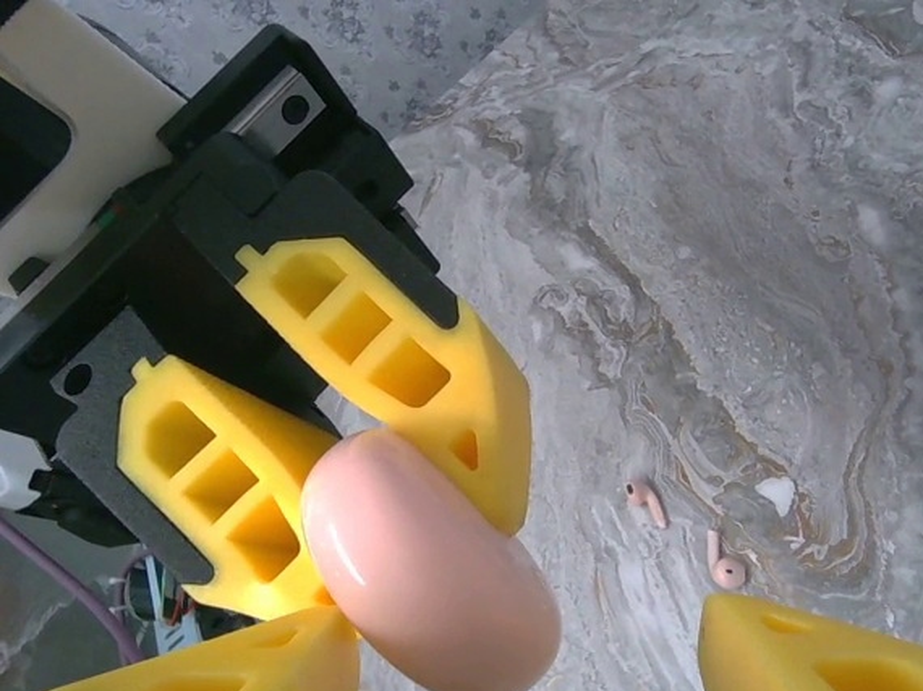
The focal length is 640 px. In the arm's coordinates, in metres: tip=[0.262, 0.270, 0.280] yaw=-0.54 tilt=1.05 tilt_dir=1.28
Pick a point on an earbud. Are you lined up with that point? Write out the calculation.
Earbud: pixel (729, 573)
Going straight down, the gripper lands at: (527, 627)
Gap right in the picture ≈ 0.006 m
Gap up in the picture ≈ 0.069 m
Picture right, in the arm's axes = (cos(yaw), sin(yaw)) = (cos(-0.54), sin(-0.54)) = (0.858, -0.514)
Picture up, in the arm's axes = (-sin(yaw), cos(yaw)) = (0.514, 0.858)
Move = gap right × picture right + gap up × picture up = 0.006 × (0.858, -0.514) + 0.069 × (0.514, 0.858) = (0.041, 0.056) m
Goal = tip + move = (0.262, 0.270) + (0.041, 0.056) = (0.303, 0.326) m
Length of the move = √(0.041² + 0.056²) = 0.069 m
Lined up (within 0.02 m)? 0.069 ≥ 0.02, so no
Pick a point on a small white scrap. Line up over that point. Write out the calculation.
Small white scrap: pixel (779, 489)
Going straight down, the gripper lands at: (527, 627)
Gap right in the picture ≈ 0.038 m
Gap up in the picture ≈ 0.109 m
Picture right, in the arm's axes = (cos(yaw), sin(yaw)) = (cos(-0.54), sin(-0.54)) = (0.858, -0.514)
Picture up, in the arm's axes = (-sin(yaw), cos(yaw)) = (0.514, 0.858)
Move = gap right × picture right + gap up × picture up = 0.038 × (0.858, -0.514) + 0.109 × (0.514, 0.858) = (0.089, 0.074) m
Goal = tip + move = (0.262, 0.270) + (0.089, 0.074) = (0.351, 0.344) m
Length of the move = √(0.089² + 0.074²) = 0.116 m
Lined up before moving (within 0.02 m)? 0.116 ≥ 0.02, so no
